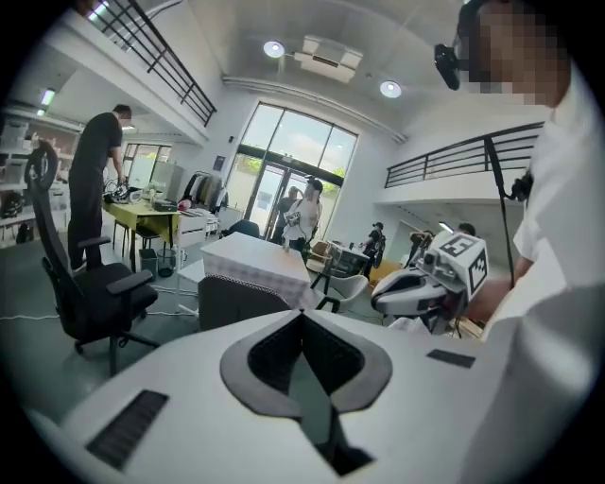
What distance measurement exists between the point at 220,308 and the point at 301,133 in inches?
197.71

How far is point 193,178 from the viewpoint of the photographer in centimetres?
317.3

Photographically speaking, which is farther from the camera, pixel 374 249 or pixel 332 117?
pixel 332 117

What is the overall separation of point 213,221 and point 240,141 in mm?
2714

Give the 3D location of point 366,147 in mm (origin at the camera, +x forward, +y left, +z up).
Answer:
(3929, -2083, 3064)

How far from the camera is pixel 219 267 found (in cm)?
76.3

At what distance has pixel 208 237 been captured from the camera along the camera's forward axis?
302.3cm

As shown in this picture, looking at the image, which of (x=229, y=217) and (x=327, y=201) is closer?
(x=229, y=217)

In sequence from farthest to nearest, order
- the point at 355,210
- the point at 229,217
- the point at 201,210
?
the point at 355,210 > the point at 229,217 > the point at 201,210

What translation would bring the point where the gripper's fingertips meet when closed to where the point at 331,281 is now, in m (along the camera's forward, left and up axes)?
(1.324, -0.293, -0.358)

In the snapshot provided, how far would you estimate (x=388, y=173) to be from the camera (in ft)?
13.283

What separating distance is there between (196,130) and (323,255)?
499.5 centimetres

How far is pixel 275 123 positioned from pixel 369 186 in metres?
3.635

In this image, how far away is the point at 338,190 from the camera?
4.279 metres

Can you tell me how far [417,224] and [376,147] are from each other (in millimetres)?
3099

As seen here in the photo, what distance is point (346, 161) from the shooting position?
4.149 meters

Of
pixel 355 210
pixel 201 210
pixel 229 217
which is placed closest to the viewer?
pixel 201 210

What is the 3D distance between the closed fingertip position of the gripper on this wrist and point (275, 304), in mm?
451

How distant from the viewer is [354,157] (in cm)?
398.0

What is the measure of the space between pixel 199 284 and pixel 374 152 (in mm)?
5443

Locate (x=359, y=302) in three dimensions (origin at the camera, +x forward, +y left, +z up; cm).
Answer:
(250.2, -109.8, -117.6)

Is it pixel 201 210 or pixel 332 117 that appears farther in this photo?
pixel 332 117

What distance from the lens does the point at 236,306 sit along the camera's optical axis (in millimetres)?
501

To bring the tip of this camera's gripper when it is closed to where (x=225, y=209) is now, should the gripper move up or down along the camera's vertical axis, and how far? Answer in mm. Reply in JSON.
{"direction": "up", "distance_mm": 951}

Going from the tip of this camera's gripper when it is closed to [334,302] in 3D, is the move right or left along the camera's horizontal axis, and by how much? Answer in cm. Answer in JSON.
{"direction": "right", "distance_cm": 22.2}

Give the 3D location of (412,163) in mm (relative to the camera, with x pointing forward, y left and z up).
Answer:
(3086, -3068, 2196)

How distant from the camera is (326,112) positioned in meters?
3.628
